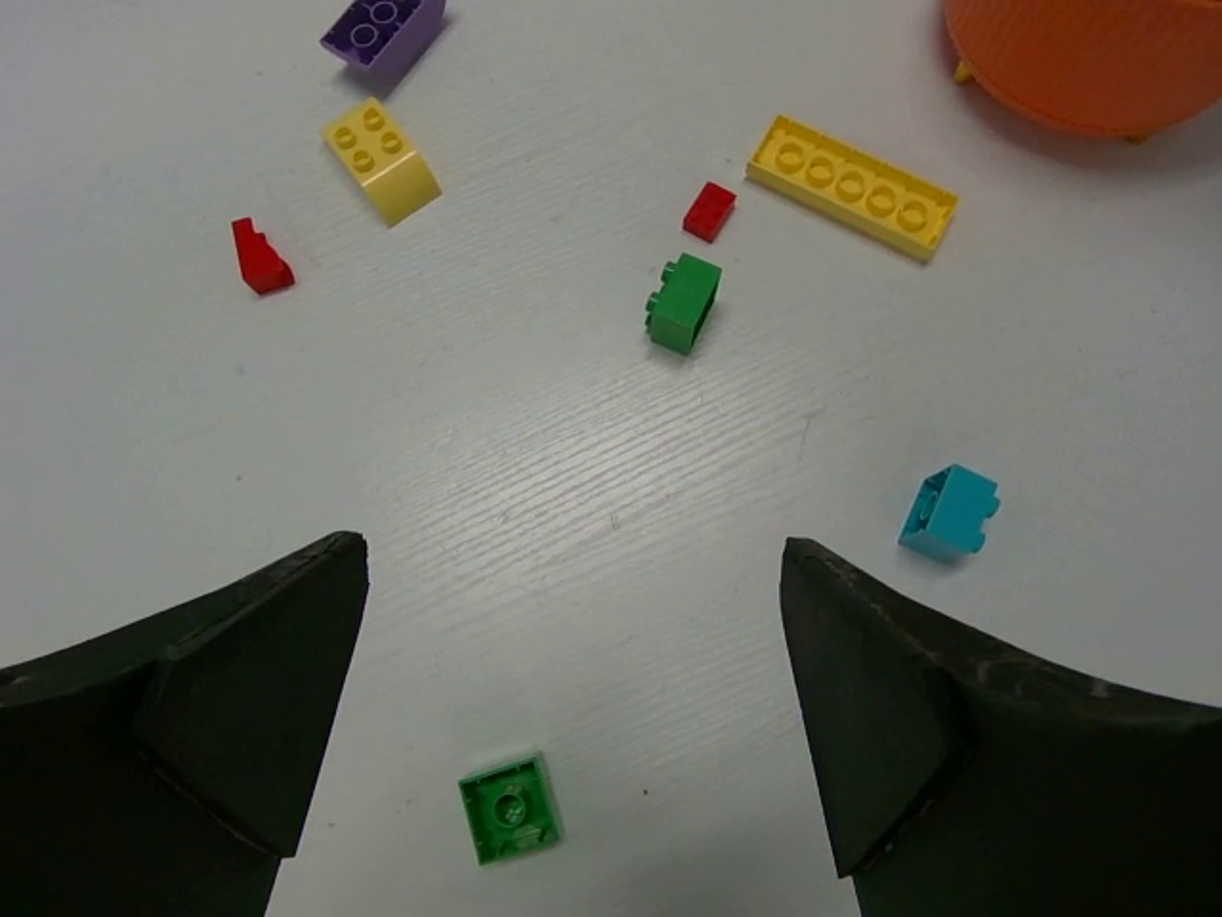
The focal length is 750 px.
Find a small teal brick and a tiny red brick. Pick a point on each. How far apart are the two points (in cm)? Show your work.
Small teal brick: pixel (951, 507), depth ≈ 29.6 cm
Tiny red brick: pixel (707, 218), depth ≈ 35.2 cm
Offset across the image ≈ 16.0 cm
Depth offset = 35.2 − 29.6 = 5.6 cm
Distance = √(offset across the image² + depth offset²) = √(16.0² + 5.6²) = 17.0 cm
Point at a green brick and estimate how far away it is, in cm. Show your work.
Position in the image: (506, 801)
Opposite edges: (499, 768), (522, 853)
Span in pixels = √((522 − 499)² + (853 − 768)²) = 88 px
True span ≈ 3.2 cm
Distance from the camera = focal length × true span / span in pixels = 750 × 3.2 / 88 = 27.3 cm
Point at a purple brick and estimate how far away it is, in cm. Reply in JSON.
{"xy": [379, 37], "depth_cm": 36.9}
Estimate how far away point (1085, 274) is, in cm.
34.9
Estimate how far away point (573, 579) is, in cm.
32.6
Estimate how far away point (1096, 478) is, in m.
0.33
